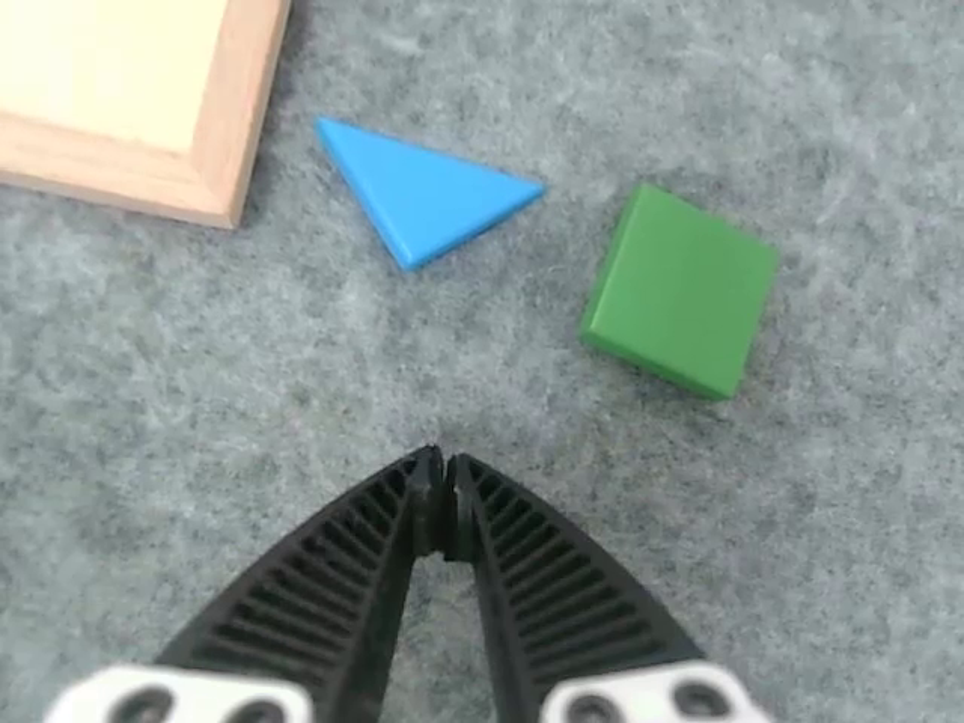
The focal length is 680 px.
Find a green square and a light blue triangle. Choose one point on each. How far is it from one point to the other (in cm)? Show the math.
Green square: pixel (681, 289), depth ≈ 14.3 cm
Light blue triangle: pixel (422, 201), depth ≈ 13.5 cm
Gap in the image plane ≈ 5.6 cm
Depth gap = 14.3 - 13.5 = 0.8 cm
Straight-line distance = √(gap in the image plane² + depth gap²) = √(5.6² + 0.8²) = 5.7 cm
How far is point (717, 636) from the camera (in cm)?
14.6
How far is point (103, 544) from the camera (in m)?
0.125
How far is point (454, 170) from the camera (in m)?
0.138
